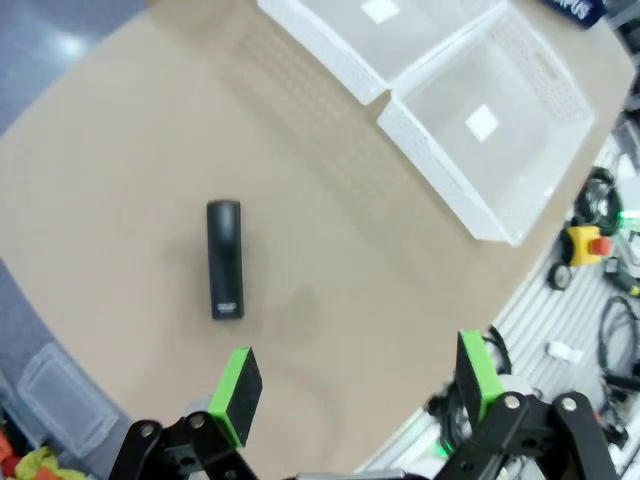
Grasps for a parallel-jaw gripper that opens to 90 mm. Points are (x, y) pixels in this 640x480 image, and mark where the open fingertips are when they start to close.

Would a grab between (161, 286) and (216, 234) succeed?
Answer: No

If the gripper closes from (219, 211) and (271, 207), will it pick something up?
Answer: No

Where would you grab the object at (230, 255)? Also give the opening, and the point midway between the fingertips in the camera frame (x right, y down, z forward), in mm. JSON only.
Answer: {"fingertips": [[198, 263], [251, 261]], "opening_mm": 51, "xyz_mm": [-91, 16, 339]}

